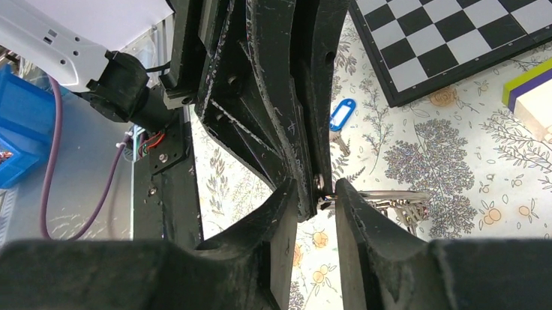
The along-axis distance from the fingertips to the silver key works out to 0.173 meters.
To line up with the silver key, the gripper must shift right.
